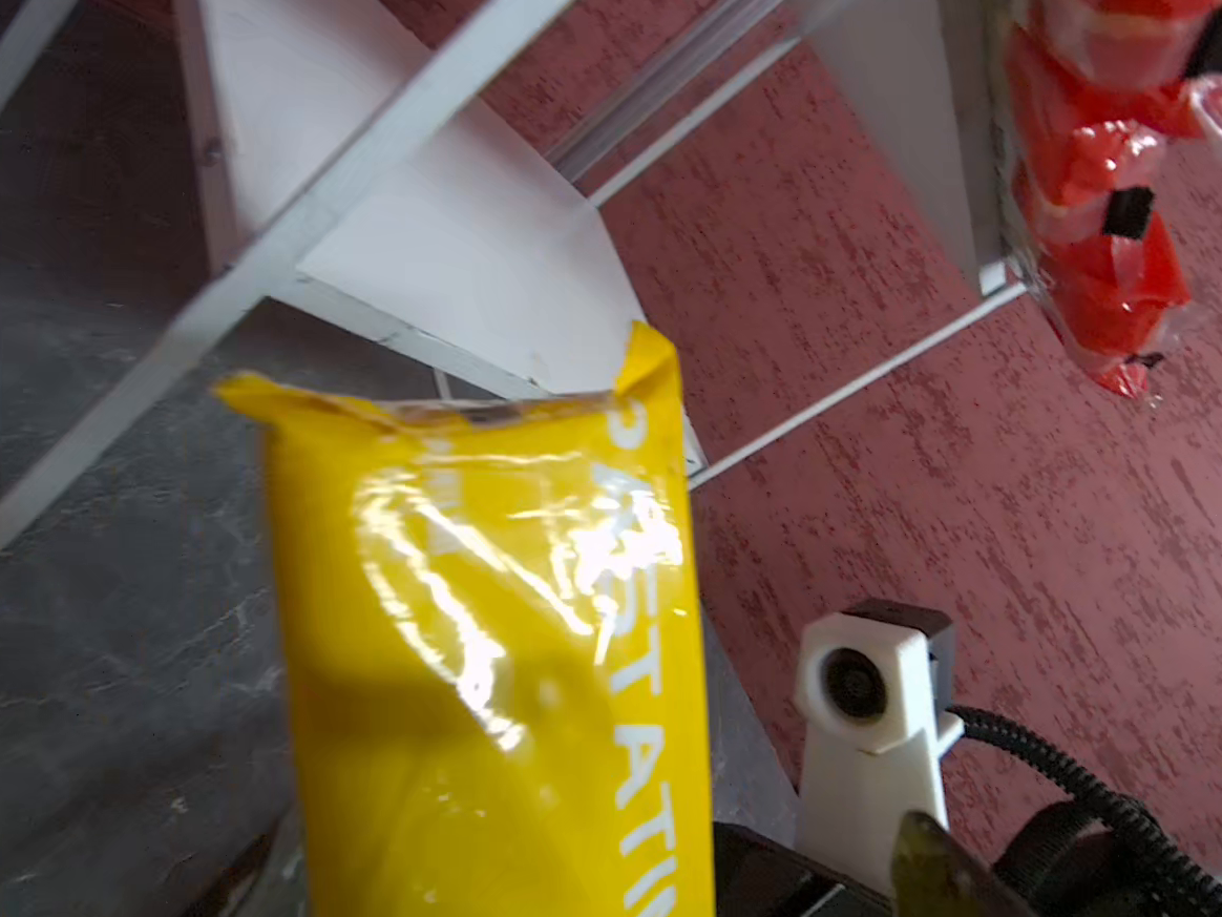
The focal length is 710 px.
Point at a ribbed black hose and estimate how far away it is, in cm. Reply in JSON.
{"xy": [1191, 891], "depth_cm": 21.7}
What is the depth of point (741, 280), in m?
0.79
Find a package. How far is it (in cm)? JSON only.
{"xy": [477, 532], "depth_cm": 10.8}
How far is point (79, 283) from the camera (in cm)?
31.9
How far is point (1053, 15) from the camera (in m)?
0.14
